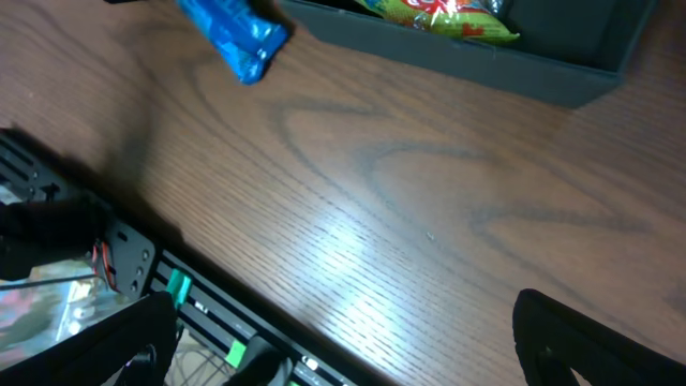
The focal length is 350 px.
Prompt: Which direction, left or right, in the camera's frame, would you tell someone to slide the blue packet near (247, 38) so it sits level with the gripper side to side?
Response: Right

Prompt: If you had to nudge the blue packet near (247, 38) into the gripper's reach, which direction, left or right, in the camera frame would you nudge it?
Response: Right

